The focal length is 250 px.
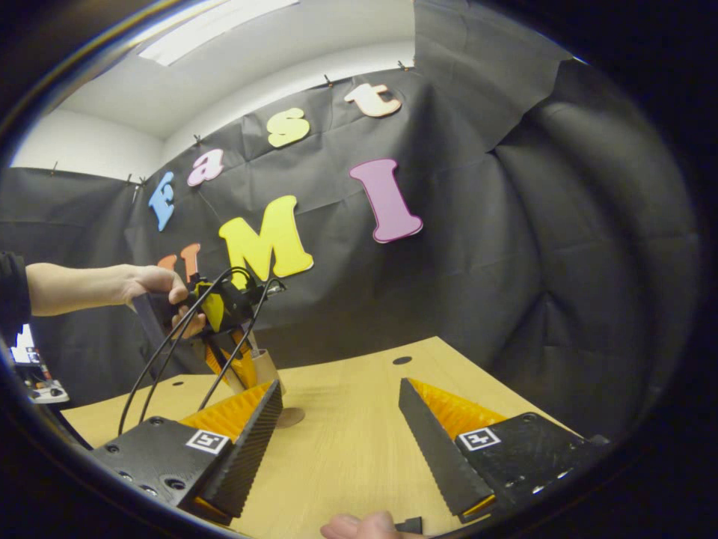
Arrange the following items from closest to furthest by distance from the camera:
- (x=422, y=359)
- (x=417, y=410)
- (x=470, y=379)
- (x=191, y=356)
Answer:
(x=417, y=410) < (x=470, y=379) < (x=422, y=359) < (x=191, y=356)

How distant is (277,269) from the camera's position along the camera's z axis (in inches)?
30.29

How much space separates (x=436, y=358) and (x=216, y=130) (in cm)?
156.2

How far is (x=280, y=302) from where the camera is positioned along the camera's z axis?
75.0 centimetres

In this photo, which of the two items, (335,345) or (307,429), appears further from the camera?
(335,345)

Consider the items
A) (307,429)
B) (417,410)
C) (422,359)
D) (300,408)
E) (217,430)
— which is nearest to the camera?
(217,430)

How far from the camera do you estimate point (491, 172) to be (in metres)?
0.65

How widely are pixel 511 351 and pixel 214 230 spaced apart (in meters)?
1.22

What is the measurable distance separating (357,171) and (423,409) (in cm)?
75.4

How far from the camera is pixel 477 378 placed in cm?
34.7

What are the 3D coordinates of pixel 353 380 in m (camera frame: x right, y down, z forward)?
(-0.009, 0.295, 0.506)

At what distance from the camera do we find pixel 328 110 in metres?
0.83

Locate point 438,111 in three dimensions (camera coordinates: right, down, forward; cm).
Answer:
(32.5, -69.4, 70.1)

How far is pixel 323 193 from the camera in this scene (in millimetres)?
767

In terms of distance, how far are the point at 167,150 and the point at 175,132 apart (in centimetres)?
30.5

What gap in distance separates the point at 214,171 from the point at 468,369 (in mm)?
1289

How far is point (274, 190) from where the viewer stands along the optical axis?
0.82 metres

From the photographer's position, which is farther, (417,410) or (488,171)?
(488,171)

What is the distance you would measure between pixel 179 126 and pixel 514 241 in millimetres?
2987

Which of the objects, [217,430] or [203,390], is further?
[203,390]

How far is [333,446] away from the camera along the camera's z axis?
247 mm

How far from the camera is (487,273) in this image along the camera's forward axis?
0.64 m

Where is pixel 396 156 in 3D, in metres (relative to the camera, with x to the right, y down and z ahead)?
(0.133, -0.430, 0.714)
